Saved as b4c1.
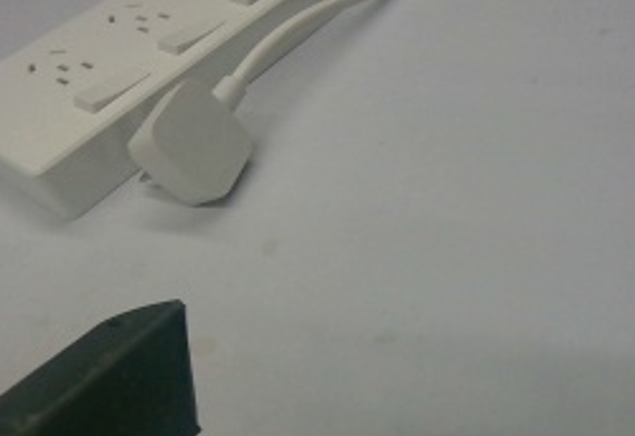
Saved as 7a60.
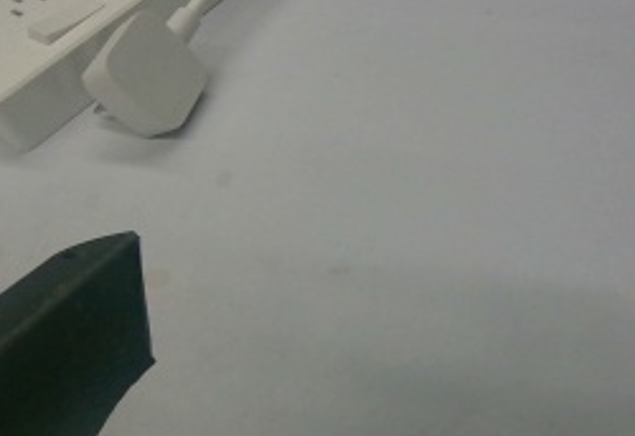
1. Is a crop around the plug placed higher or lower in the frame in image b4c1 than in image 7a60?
lower
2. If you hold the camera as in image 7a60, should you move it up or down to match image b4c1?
up
